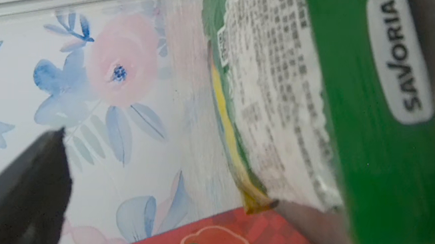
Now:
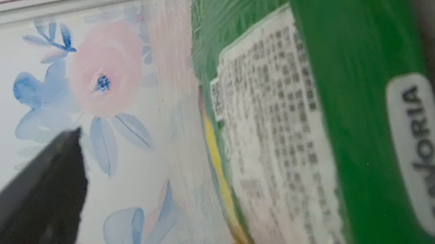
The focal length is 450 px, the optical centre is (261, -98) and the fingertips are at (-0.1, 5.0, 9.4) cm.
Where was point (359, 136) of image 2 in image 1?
[342, 43]
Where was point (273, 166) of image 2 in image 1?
[269, 84]
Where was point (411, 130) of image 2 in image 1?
[387, 36]
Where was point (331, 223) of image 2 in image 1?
[316, 122]
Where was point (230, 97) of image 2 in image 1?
[234, 36]
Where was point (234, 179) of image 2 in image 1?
[236, 114]
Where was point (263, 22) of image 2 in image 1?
out of view
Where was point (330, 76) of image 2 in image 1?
out of view
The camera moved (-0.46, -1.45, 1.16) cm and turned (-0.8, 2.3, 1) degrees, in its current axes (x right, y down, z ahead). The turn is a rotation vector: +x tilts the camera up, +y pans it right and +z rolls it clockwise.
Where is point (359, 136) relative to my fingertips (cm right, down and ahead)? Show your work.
Same point in image 1: (342, 43)
Lens distortion: small
Corrected for the turn = (342, 43) rotated by (0.8, -2.3, -1) degrees = (326, 34)
Shift in y = 34 - 136 = -102 px
Pixels from centre = 34 - (-98) = 132 px
Depth = (focal length × move down - pixels from centre × move ahead) / shift = (450 × (-1.45) - 132 × 1.16) / (-102) = (-652.5 - 153.12) / (-102) = -805.62 / (-102) = 7.9 cm
Right of the camera ≈ 1.7 cm
Down from the camera ≈ 3.9 cm
Offset = (right, down, depth) - fingertips = (1.7, 3.9, 7.9) - (-0.1, 5.0, 9.4) = (1.8, -1.1, -1.5) cm
Would the fingertips close on that exact spot? maybe
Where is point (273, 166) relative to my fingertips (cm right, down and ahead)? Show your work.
Same point in image 1: (269, 84)
Lens distortion: small
Corrected for the turn = (269, 84) rotated by (0.8, -2.3, -1) degrees = (254, 77)
Shift in y = 77 - 166 = -89 px
Pixels from centre = 77 - (-98) = 175 px
Depth = (focal length × move down - pixels from centre × move ahead) / shift = (450 × (-1.45) - 175 × 1.16) / (-89) = (-652.5 - 203) / (-89) = -855.5 / (-89) = 9.6 cm
Right of the camera ≈ 0.3 cm
Down from the camera ≈ 5.3 cm
Offset = (right, down, depth) - fingertips = (0.3, 5.3, 9.6) - (-0.1, 5.0, 9.4) = (0.4, 0.3, 0.2) cm
Would the fingertips close on that exact spot? yes
